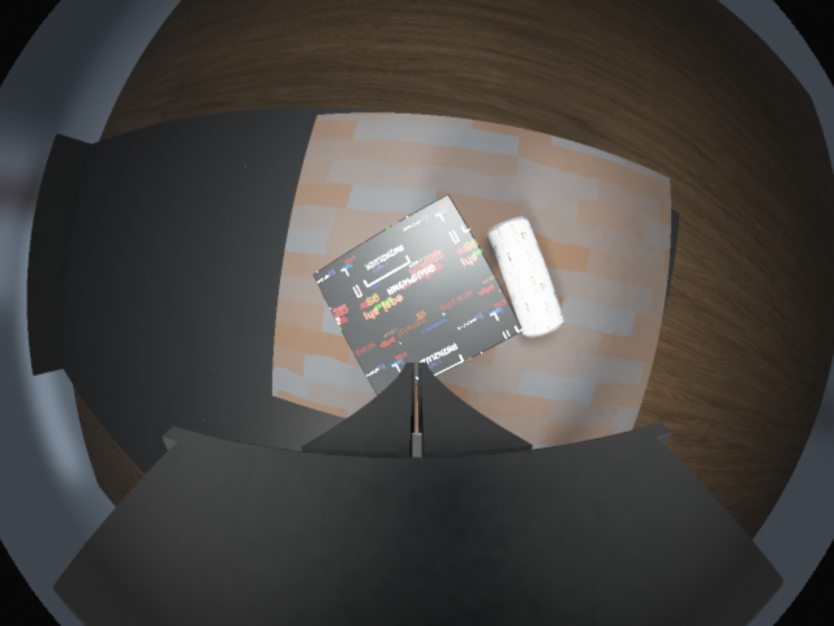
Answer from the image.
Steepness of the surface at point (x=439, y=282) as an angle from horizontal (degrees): 0
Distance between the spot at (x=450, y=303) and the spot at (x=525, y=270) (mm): 198
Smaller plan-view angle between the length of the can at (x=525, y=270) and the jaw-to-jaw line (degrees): 70
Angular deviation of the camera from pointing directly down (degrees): 9
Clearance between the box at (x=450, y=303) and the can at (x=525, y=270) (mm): 34
